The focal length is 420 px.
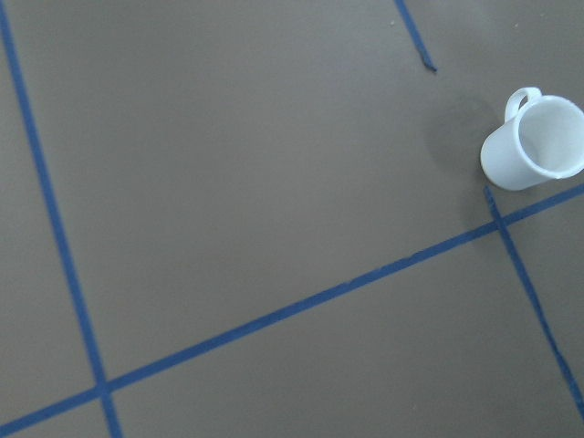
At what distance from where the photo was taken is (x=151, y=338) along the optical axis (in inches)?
14.29

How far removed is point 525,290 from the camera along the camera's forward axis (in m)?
0.396

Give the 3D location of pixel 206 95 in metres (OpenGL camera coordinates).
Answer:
(-0.081, 0.120, -0.403)

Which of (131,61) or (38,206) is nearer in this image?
(38,206)

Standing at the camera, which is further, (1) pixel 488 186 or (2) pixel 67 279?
(1) pixel 488 186

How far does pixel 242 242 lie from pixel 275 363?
0.360 feet

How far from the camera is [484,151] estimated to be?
409 mm

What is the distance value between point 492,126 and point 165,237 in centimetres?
33.3

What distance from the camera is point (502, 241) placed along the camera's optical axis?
1.322ft

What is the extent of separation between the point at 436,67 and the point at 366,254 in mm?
205

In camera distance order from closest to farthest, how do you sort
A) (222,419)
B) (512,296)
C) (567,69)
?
(222,419)
(512,296)
(567,69)

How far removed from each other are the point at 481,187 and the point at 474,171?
0.057 feet

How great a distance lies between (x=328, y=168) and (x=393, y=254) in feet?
0.330

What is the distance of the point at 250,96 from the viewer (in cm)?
40.7

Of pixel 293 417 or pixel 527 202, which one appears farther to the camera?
pixel 527 202

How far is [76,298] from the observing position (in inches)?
14.31

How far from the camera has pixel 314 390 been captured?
14.42 inches

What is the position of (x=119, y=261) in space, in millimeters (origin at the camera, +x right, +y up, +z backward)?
(-152, -35, -371)

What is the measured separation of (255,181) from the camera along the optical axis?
0.393 meters

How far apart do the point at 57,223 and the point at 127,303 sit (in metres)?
0.095

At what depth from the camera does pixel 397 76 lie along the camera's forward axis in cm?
42.3

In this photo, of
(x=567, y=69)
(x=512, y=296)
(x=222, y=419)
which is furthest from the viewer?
(x=567, y=69)

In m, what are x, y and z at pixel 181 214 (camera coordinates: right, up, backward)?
(-0.100, 0.006, -0.382)
